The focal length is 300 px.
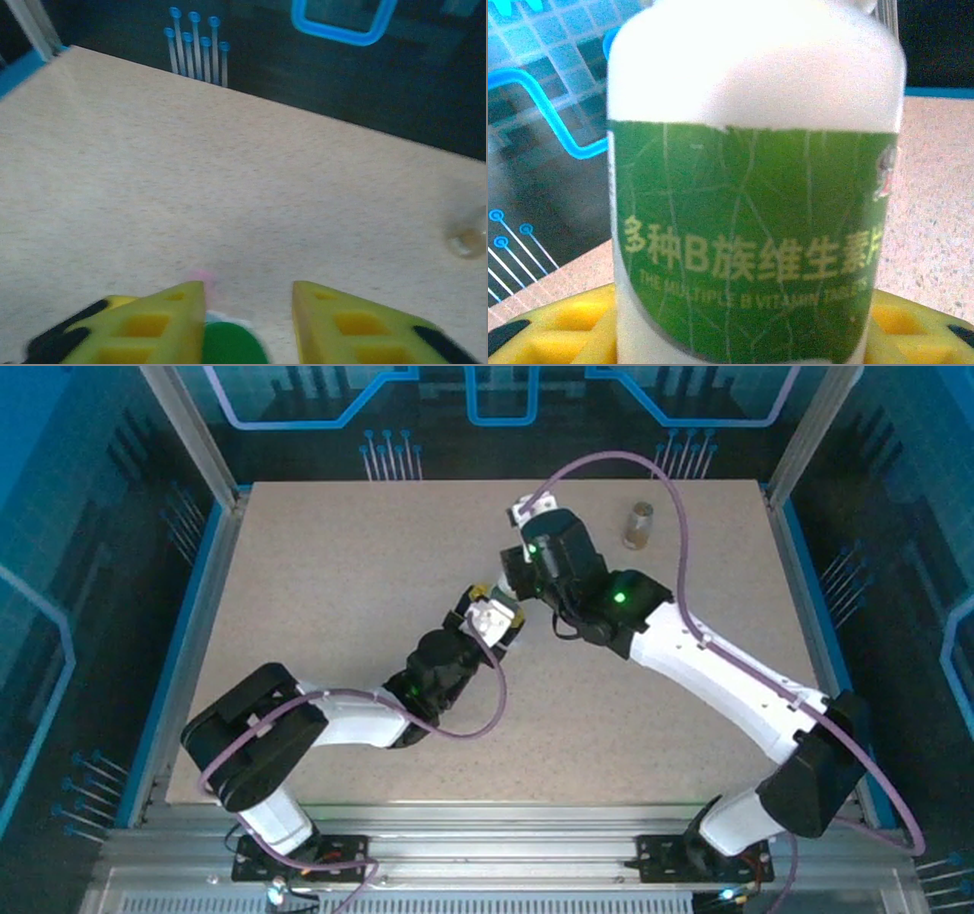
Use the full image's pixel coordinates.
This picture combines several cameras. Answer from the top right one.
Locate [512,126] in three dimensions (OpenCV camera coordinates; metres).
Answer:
(-0.306, -0.077, 0.412)

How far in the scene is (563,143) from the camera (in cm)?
44.6

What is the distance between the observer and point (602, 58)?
43.8 cm

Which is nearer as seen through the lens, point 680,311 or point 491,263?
point 680,311

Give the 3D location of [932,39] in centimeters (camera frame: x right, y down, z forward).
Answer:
(39.7, -28.2, 58.2)

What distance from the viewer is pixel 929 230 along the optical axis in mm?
313

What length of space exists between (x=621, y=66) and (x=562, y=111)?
0.46 metres

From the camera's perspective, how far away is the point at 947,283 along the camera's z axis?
10.18 inches

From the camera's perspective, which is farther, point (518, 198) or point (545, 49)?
point (518, 198)

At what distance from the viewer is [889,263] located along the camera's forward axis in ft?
0.96

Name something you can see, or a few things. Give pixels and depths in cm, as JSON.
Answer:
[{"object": "white bottle", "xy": [753, 190], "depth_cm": 4.4}]

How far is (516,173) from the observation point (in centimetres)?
42.9

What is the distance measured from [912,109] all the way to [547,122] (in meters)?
0.62

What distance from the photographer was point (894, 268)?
0.29 metres

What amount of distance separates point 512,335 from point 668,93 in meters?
0.06

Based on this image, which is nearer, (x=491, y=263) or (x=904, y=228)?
(x=904, y=228)

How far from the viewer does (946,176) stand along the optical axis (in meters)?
0.37

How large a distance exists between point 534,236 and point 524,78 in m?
0.23
